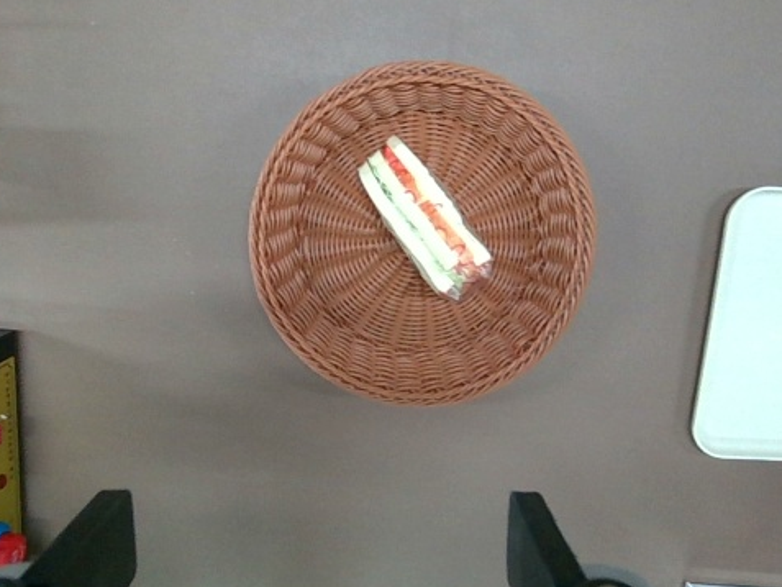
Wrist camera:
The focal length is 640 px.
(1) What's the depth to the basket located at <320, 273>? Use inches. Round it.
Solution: 23 inches
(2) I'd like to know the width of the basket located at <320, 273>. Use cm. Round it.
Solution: 29 centimeters
